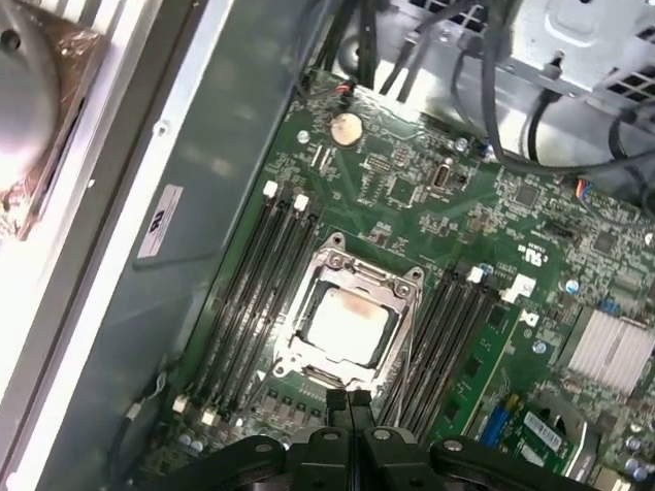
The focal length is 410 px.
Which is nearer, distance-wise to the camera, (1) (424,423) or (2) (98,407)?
(2) (98,407)

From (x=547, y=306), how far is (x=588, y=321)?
0.081 feet

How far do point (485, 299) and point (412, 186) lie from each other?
0.281 feet

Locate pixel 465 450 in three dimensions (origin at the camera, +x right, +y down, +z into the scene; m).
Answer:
(0.036, 0.053, 0.105)

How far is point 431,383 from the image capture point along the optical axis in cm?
26.4

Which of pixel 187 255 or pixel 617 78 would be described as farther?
pixel 617 78

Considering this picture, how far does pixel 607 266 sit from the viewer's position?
26.1 centimetres

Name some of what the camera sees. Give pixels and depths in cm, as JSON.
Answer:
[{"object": "cpu cover", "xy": [404, 287], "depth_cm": 25.8}, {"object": "green board", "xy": [410, 193], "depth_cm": 26.3}]

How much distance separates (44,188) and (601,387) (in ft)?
1.323

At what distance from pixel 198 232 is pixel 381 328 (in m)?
0.126

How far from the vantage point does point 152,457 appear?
10.71 inches

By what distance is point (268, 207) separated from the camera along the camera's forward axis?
26.1 cm

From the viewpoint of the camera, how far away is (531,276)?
10.35 inches

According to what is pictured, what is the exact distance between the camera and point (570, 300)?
25.9 cm

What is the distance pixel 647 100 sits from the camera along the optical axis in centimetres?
25.6

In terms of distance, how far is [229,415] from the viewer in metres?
0.262

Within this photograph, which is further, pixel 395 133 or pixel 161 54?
pixel 395 133

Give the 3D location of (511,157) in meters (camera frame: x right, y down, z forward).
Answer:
(0.112, -0.054, 0.250)
